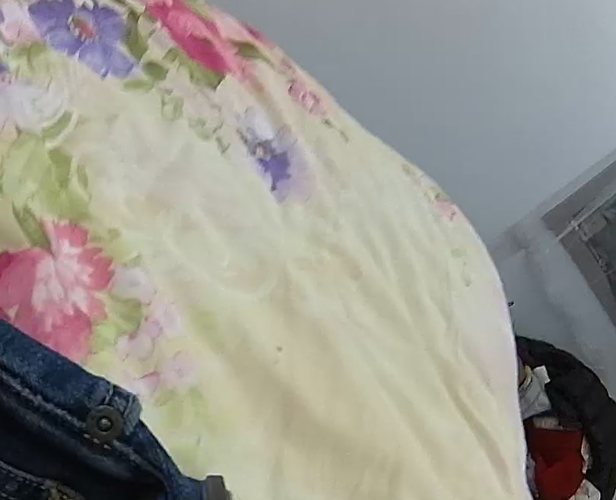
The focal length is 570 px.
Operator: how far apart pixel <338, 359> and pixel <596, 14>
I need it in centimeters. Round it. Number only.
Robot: 175
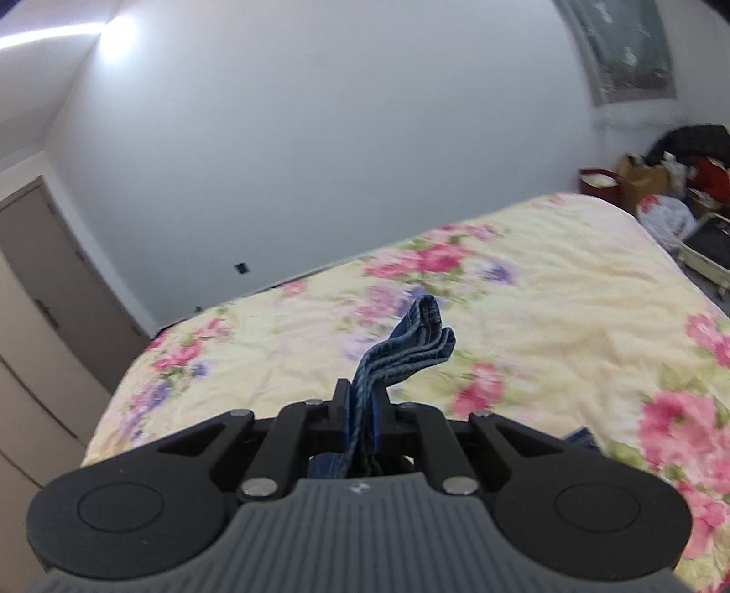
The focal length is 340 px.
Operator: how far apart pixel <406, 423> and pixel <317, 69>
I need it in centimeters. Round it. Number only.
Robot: 197
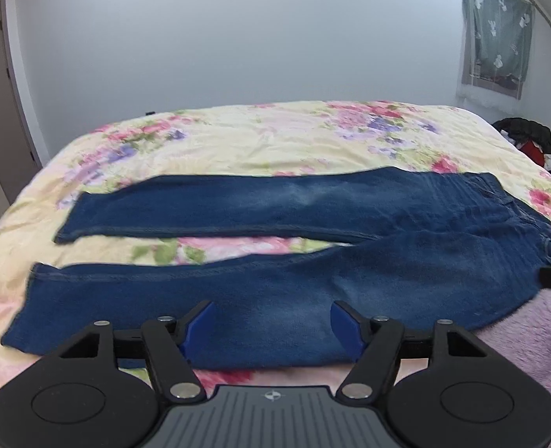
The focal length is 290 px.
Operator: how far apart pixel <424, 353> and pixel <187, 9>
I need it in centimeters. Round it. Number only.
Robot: 231
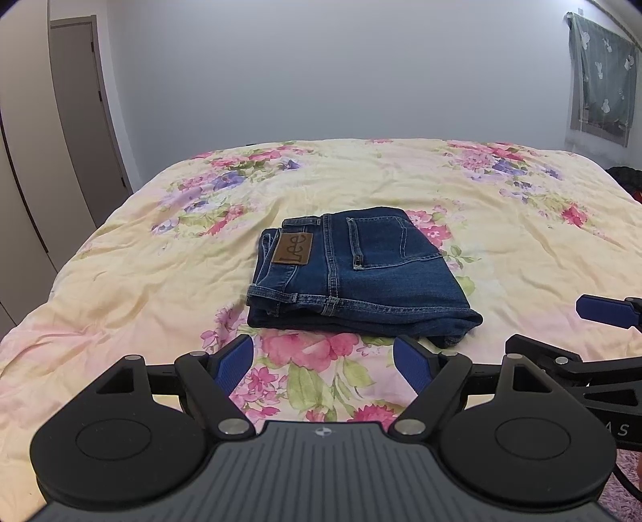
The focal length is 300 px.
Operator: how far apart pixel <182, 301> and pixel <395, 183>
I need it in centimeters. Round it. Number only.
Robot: 52
